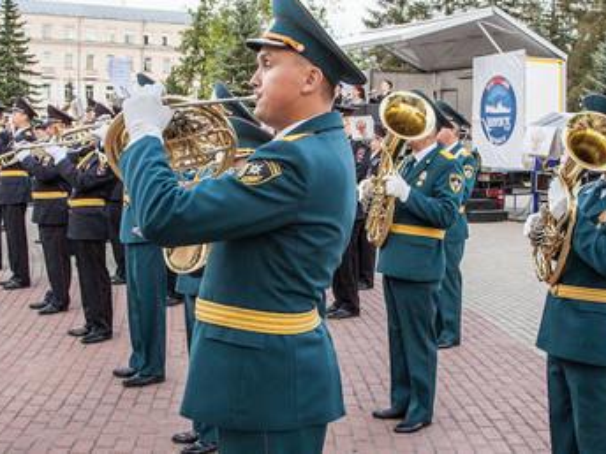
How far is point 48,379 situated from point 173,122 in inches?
160

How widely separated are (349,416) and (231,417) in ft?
10.8

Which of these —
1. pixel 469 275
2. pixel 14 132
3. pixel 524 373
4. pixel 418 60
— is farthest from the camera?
pixel 418 60

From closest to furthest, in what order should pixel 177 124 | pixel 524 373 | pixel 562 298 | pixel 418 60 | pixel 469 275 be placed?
pixel 177 124
pixel 562 298
pixel 524 373
pixel 469 275
pixel 418 60

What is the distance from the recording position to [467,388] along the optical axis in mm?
6669

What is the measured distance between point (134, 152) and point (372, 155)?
854 cm

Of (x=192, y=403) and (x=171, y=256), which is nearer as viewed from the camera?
(x=192, y=403)

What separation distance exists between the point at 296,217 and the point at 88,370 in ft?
16.3

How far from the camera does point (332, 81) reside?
294 centimetres

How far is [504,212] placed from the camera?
66.1ft

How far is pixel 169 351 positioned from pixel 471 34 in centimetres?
1616

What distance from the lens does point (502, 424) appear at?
5752 millimetres

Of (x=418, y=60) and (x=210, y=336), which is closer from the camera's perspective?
(x=210, y=336)

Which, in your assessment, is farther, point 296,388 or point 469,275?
point 469,275

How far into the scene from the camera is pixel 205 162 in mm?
3575

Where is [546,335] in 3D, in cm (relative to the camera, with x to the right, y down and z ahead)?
(117, 52, 421)

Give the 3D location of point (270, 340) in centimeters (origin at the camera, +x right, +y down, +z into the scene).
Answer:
(-10, 36, 282)

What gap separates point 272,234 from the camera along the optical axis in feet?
8.96

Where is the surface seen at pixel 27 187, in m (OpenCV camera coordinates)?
(-3.28, -0.47, 10.94)

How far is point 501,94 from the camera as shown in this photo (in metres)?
19.0

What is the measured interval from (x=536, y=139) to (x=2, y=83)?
131 ft

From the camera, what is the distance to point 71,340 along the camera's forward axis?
8.27 meters

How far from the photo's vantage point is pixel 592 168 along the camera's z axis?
4160 mm
